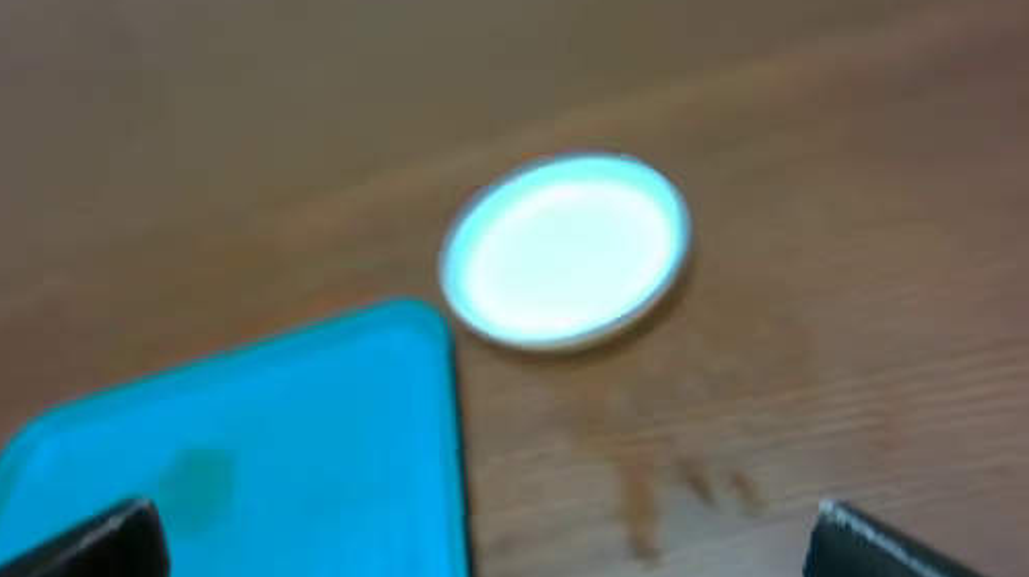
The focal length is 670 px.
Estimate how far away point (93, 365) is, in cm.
64.9
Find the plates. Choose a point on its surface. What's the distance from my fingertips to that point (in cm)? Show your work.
Where the fingertips would meet: at (481, 535), depth ≈ 9.5 cm
Plates: at (566, 252), depth ≈ 53.1 cm
Ahead = object depth − fingertip depth = 53.1 − 9.5 = 43.6 cm
Right of the fingertips ≈ 6.6 cm
Down from the fingertips ≈ -6.5 cm
Total distance = √(ahead² + right² + down²) = √(43.6² + 6.6² + (-6.5)²) = 44.6 cm
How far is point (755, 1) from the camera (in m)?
0.608
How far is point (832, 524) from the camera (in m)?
0.089
